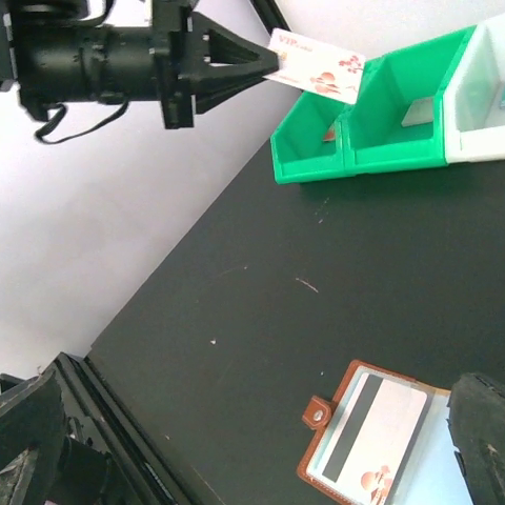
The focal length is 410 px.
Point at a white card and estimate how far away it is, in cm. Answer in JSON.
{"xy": [323, 68], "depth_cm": 34.7}
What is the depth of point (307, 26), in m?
0.80
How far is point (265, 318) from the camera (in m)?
0.46
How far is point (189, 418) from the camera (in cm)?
43.1
